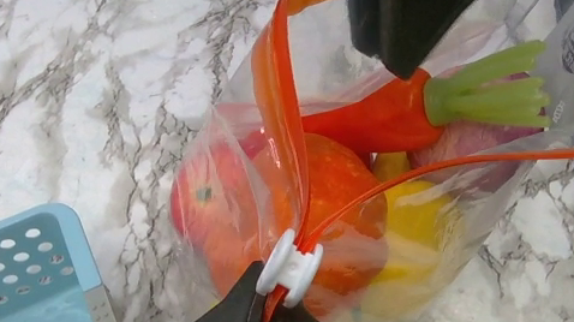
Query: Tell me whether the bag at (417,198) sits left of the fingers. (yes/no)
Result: no
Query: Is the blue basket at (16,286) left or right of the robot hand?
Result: left
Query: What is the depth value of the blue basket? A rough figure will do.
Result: roughly 302 mm
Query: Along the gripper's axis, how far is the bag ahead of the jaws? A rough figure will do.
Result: roughly 64 mm
